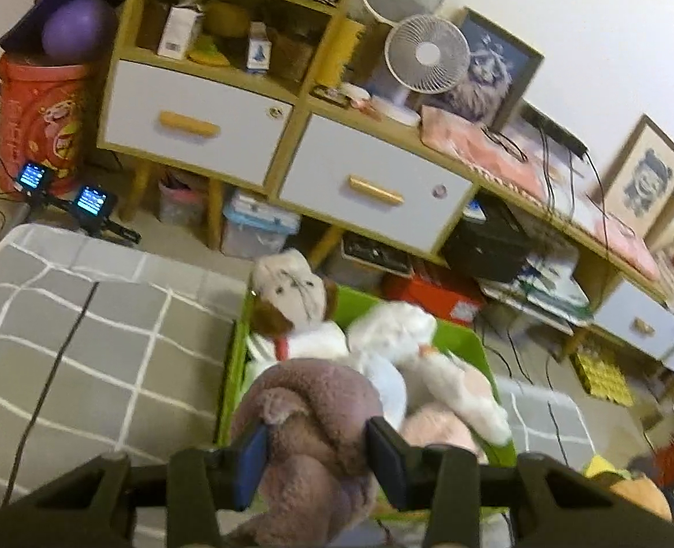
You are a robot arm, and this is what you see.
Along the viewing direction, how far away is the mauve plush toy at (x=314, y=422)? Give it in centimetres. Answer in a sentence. The mauve plush toy at (x=314, y=422) appears at a camera distance of 13.7 cm.
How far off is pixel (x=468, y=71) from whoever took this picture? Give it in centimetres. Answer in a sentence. The scene depth at pixel (x=468, y=71) is 99.7 cm.
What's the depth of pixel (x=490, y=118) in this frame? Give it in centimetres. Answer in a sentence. Measured from the camera, pixel (x=490, y=118) is 107.3 cm away.
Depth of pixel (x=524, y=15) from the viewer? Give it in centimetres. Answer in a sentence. Relative to the camera, pixel (x=524, y=15) sits at a depth of 89.3 cm.
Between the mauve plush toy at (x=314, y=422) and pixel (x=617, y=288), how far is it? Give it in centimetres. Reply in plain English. Straight-line distance, pixel (x=617, y=288) to the mauve plush toy at (x=314, y=422): 120.7 cm.
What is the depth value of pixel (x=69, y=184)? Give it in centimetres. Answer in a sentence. The scene depth at pixel (x=69, y=184) is 93.1 cm.
